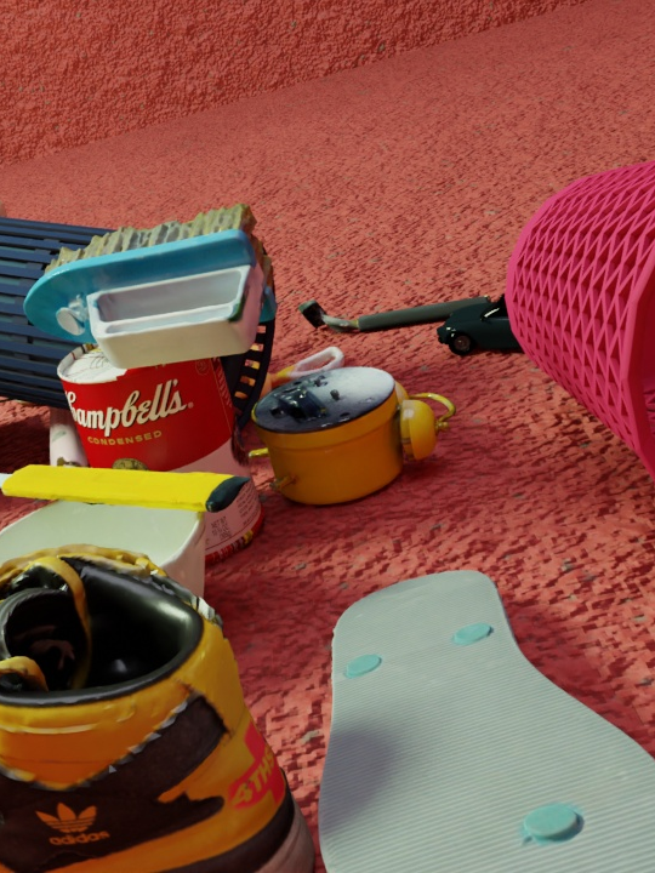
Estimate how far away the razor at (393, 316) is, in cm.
85.2
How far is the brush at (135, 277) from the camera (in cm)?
56.8
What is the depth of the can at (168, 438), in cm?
61.3
